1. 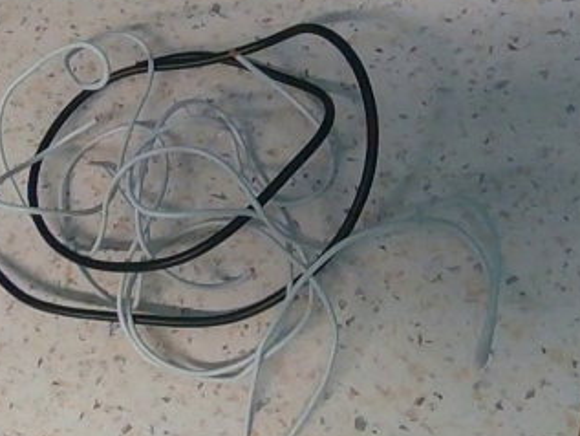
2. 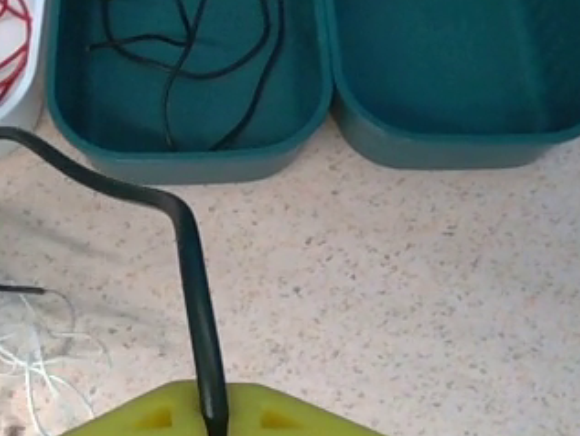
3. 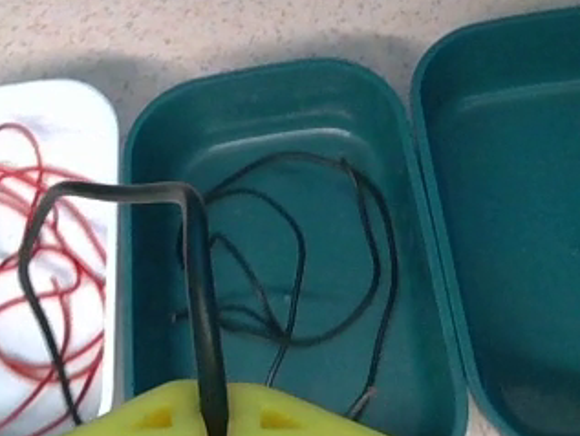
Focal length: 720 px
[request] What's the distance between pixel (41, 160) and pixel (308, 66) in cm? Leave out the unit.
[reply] 19.8
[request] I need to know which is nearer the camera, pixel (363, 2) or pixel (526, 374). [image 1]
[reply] pixel (526, 374)
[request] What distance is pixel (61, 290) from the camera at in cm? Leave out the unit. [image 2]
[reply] 41.6
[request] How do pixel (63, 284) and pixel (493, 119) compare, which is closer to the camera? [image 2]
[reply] pixel (63, 284)
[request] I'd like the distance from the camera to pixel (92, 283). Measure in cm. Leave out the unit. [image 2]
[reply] 42.0
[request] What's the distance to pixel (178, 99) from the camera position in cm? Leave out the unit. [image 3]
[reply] 43.3
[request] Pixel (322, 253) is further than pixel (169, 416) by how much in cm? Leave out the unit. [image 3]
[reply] 36.2
